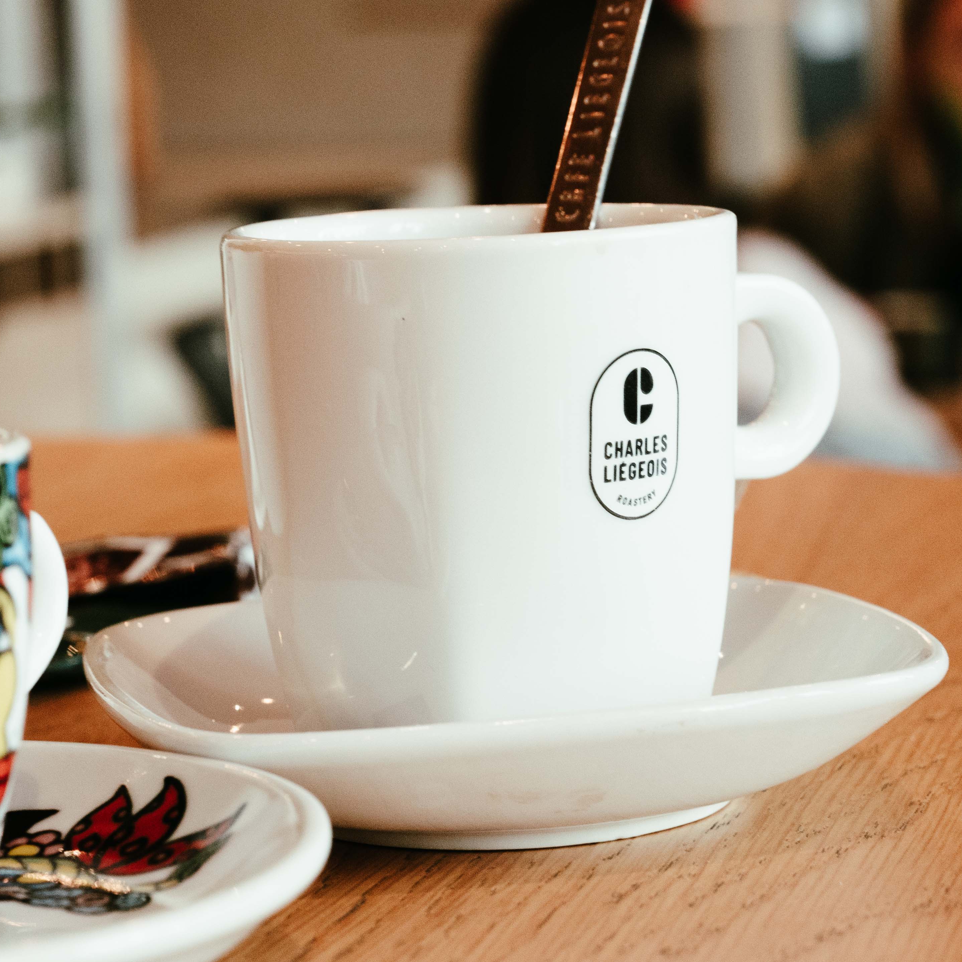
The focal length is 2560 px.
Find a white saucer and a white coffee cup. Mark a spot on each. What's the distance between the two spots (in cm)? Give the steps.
White saucer: pixel (534, 763), depth: about 40.2 cm
White coffee cup: pixel (502, 452), depth: about 42.2 cm
Offset across the image: about 4.9 cm
Depth offset = 42.2 - 40.2 = 2.0 cm
Straight-line distance = sqrt(offset across the image^2 + depth offset^2) = sqrt(4.9^2 + 2.0^2) = 5.3 cm
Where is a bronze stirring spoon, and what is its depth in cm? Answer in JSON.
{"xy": [597, 103], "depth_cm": 45.1}
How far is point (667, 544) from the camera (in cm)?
43.9
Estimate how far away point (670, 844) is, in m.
0.423
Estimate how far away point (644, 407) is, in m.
0.431
